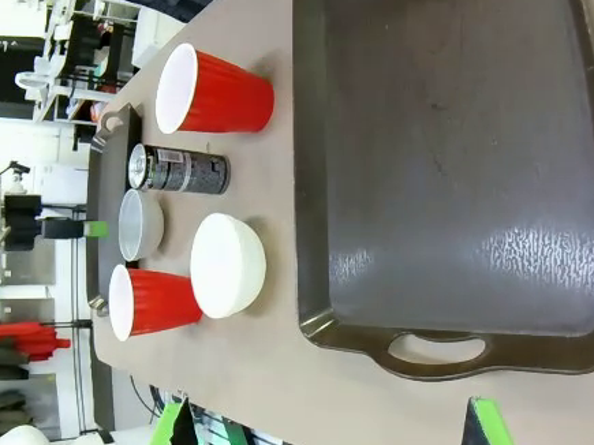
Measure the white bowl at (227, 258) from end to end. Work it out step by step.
Actual span ≈ 10.5 cm
Edge pixels: (228, 214), (228, 316)
Span in the image = 316 − 214 = 102 px
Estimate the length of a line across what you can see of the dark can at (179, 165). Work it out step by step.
Actual span ≈ 4.7 cm
Edge pixels: (176, 190), (181, 151)
Span in the image = √((181 − 176)² + (190 − 151)²) = 39 px
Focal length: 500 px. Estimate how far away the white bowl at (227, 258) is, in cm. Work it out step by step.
Distance = focal length × actual span ÷ span in the image = 500 × 10.5 ÷ 102 = 51.5 cm
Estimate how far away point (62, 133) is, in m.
3.801
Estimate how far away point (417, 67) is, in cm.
37.2
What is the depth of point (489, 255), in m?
0.329
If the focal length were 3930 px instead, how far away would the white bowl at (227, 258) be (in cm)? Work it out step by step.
Distance = focal length × actual span ÷ span in the image = 3930 × 10.5 ÷ 102 = 404.6 cm
